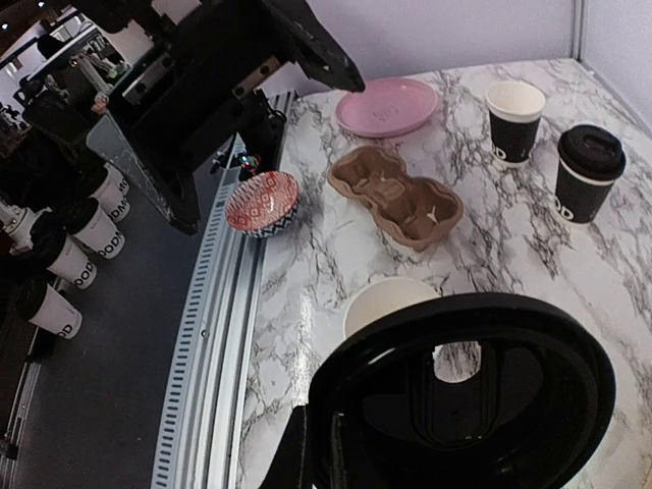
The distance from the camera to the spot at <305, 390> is 37.4 cm.
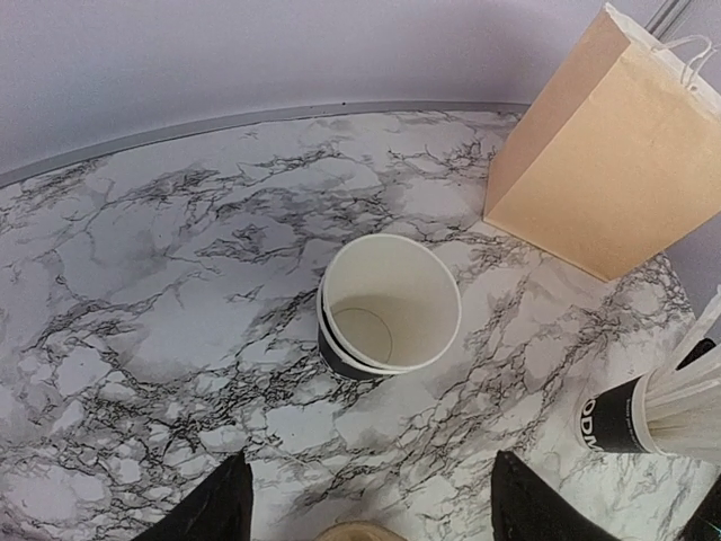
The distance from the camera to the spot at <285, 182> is 39.5 cm.
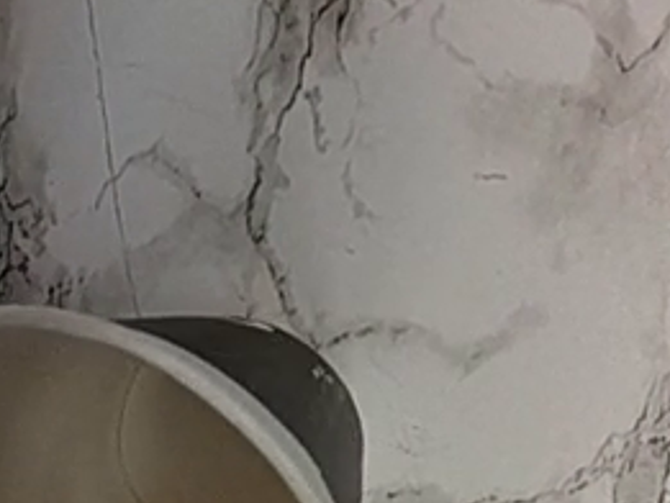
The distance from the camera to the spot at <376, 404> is 20.9 cm.
